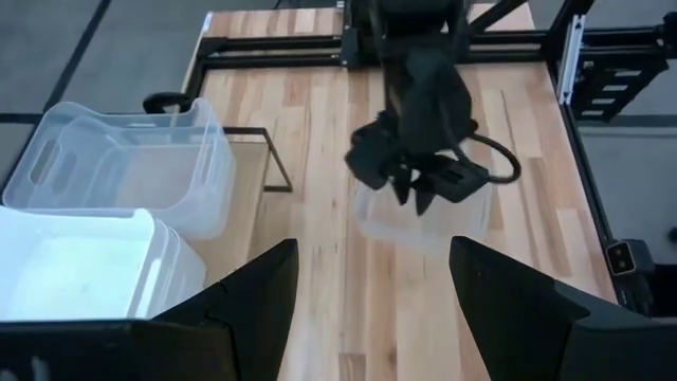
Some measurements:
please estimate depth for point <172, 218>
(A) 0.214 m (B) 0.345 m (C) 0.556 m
B
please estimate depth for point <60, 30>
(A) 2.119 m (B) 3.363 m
A
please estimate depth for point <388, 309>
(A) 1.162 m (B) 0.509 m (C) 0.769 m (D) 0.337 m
B
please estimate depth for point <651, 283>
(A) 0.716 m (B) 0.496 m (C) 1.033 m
B
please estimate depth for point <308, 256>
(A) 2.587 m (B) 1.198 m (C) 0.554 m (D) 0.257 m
C
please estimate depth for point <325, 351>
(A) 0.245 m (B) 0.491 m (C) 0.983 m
B
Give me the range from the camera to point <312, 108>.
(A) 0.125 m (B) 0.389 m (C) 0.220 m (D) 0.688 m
D
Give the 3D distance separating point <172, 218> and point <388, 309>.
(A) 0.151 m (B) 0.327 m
B
